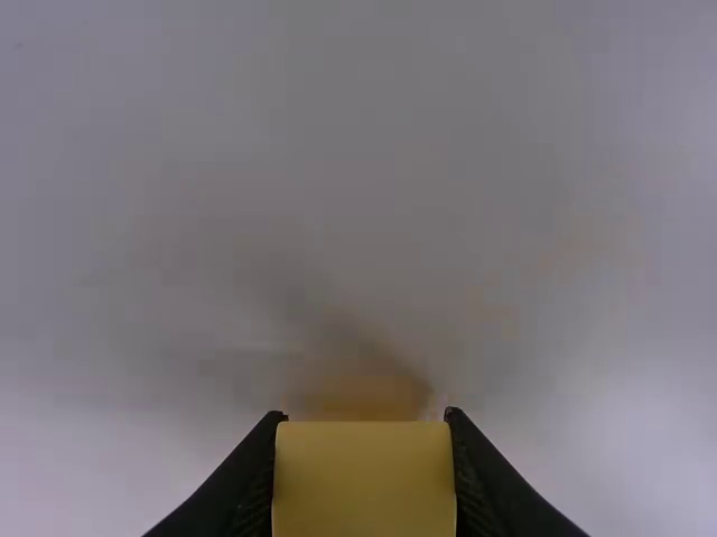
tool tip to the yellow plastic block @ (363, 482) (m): 0.016
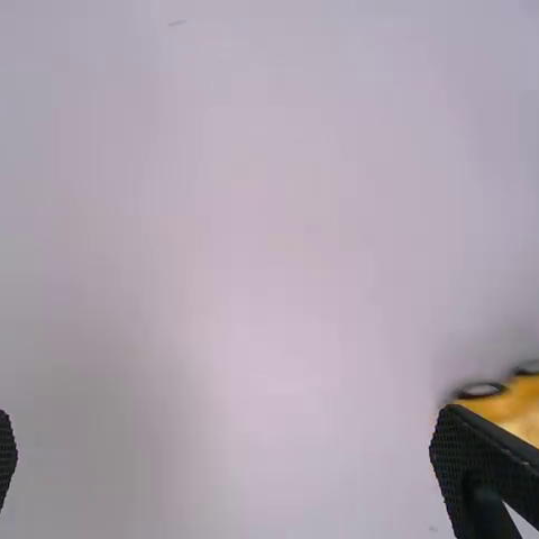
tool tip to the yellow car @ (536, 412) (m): 0.242
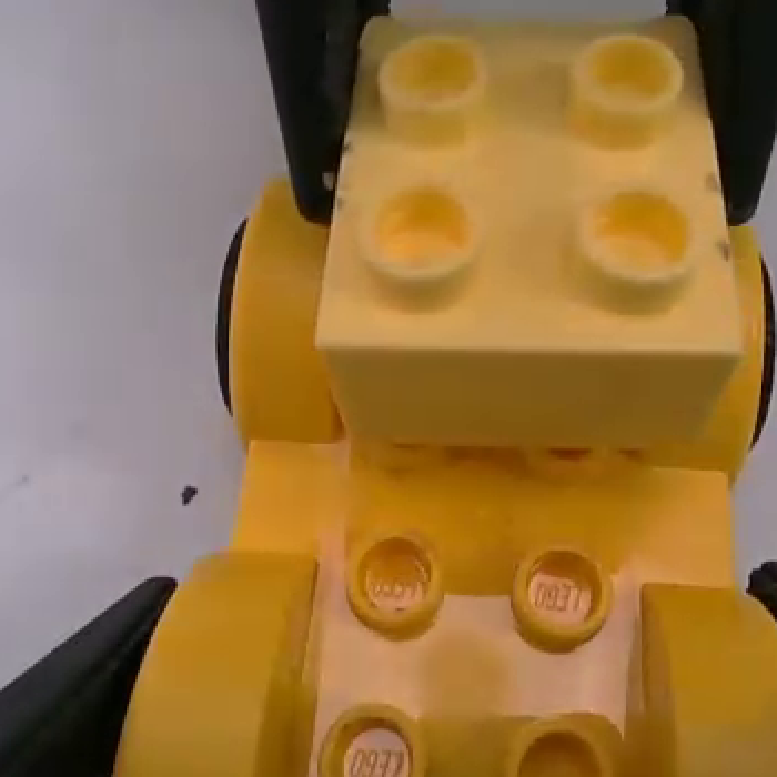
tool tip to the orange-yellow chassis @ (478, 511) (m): 0.016
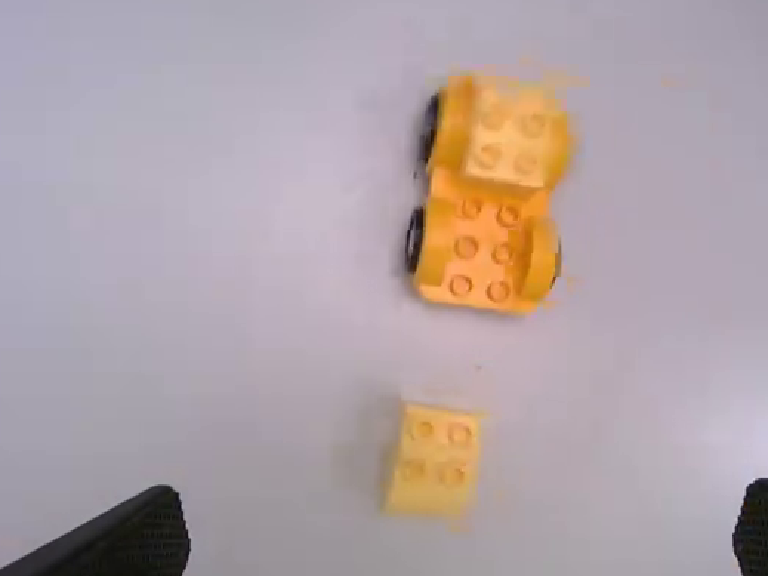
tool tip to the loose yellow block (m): 0.140
